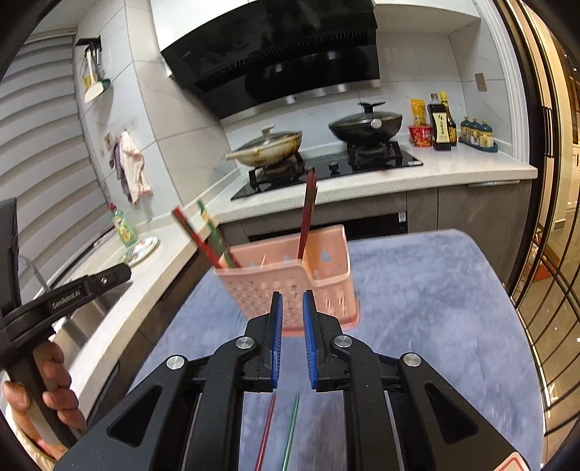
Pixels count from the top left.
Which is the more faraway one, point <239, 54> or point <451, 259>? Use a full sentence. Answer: Comparing point <451, 259> and point <239, 54>, the more distant object is point <239, 54>.
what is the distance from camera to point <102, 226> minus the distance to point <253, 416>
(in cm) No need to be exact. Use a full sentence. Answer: Behind point <253, 416>, at a greater camera distance, sits point <102, 226>, by 62 centimetres.
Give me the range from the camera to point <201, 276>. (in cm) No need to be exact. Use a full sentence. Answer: As far as I can tell, point <201, 276> is 70 centimetres from the camera.
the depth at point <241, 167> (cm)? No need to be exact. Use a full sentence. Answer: Along the camera's viewing axis, point <241, 167> is 130 centimetres out.
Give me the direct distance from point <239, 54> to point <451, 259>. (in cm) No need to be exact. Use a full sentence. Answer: The actual distance between point <239, 54> and point <451, 259> is close to 102 centimetres.
